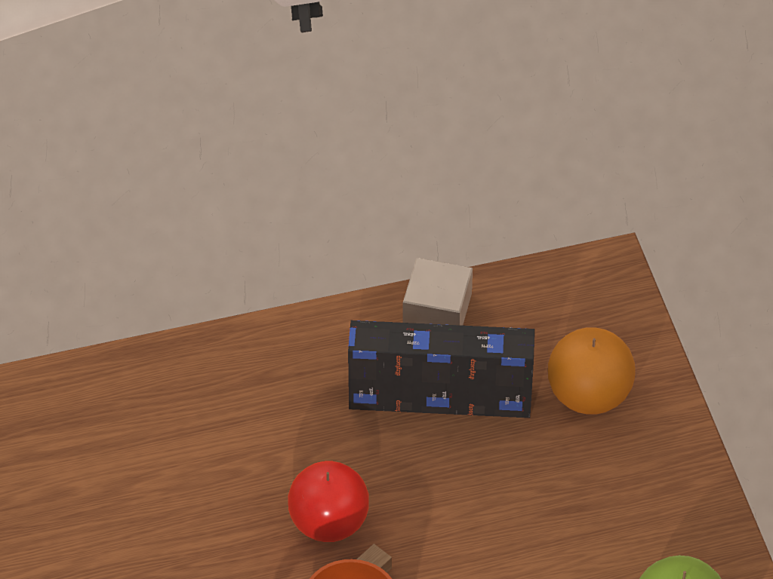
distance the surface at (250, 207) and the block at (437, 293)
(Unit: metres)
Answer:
My estimate is 1.05 m.
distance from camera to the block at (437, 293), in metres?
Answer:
It's 2.84 m away.
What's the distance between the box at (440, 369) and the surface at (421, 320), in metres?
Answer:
Around 0.11 m, point to point.
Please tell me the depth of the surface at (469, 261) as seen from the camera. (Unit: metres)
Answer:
The camera is 3.80 m from the surface at (469, 261).
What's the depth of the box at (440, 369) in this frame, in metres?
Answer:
Its depth is about 2.75 m.
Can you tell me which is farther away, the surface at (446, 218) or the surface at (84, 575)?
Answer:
The surface at (446, 218), I'd say.
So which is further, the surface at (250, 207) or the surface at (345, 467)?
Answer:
Farther: the surface at (250, 207)
